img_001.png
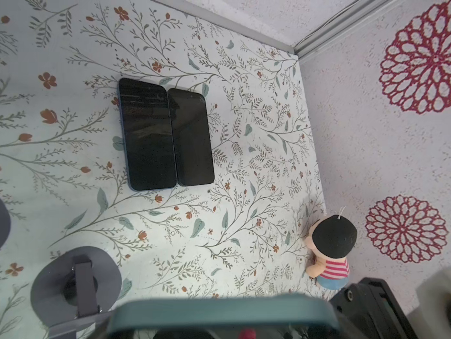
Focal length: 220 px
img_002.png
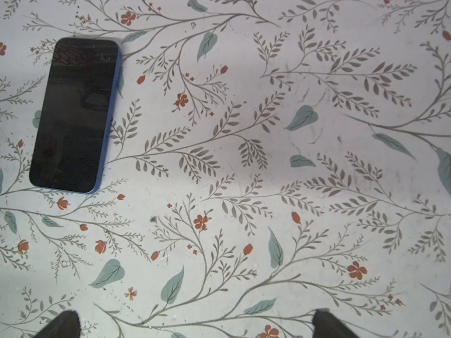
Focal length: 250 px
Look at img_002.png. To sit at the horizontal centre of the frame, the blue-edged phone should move right.
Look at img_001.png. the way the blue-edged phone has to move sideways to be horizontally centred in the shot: right.
